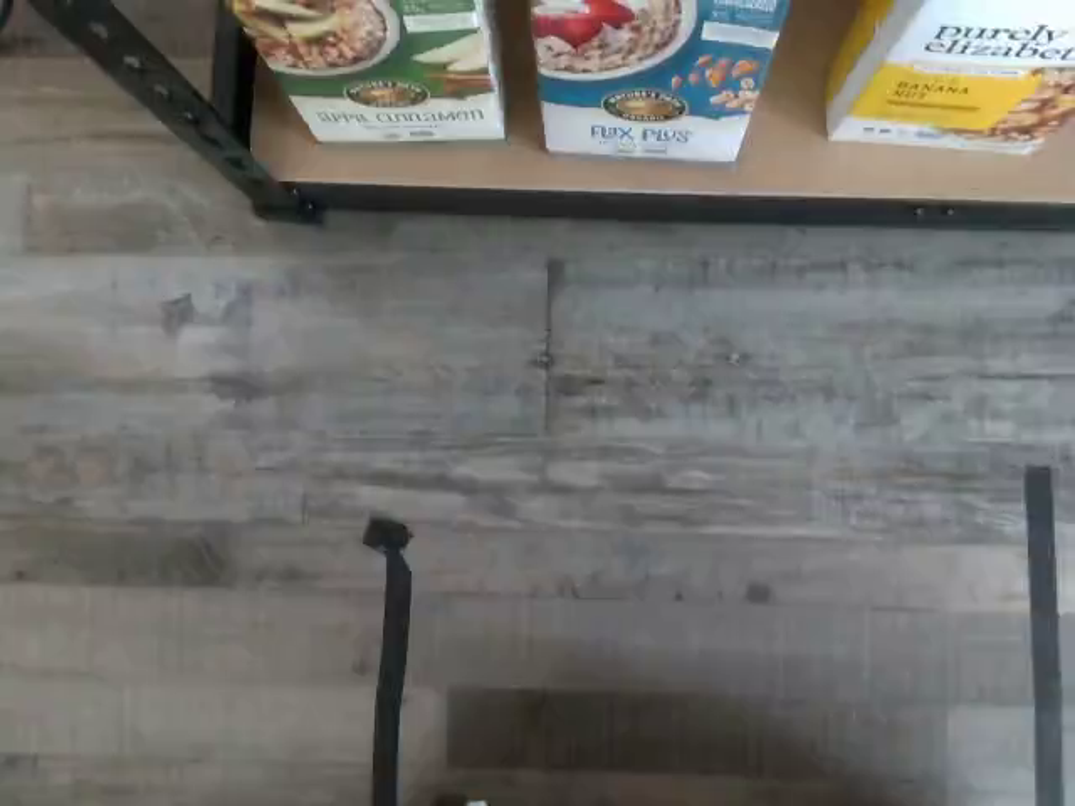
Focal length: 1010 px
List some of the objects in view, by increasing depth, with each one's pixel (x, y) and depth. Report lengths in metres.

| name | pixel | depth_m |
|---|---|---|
| yellow white cereal box | [961, 74] | 0.550 |
| blue cereal box | [667, 79] | 0.561 |
| green cereal box | [355, 71] | 0.569 |
| black metal shelf | [219, 126] | 0.582 |
| black tape strip | [1038, 484] | 0.722 |
| black tape strip | [390, 538] | 0.743 |

